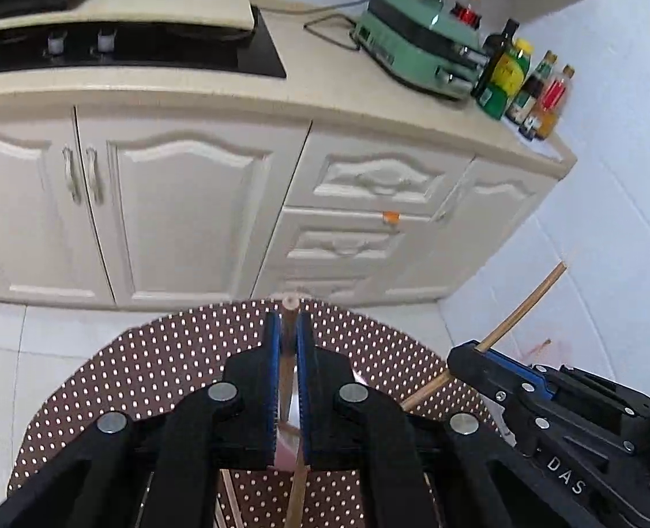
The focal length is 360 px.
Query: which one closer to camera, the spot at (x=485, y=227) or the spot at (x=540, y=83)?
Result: spot at (x=540, y=83)
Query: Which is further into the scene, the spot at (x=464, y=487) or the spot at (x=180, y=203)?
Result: spot at (x=180, y=203)
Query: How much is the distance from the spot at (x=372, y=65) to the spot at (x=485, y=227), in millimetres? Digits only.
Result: 583
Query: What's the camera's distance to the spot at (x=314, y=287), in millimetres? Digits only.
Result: 1072
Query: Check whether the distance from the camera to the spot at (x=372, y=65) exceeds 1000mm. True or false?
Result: false
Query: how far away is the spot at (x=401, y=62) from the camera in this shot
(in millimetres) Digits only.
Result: 676
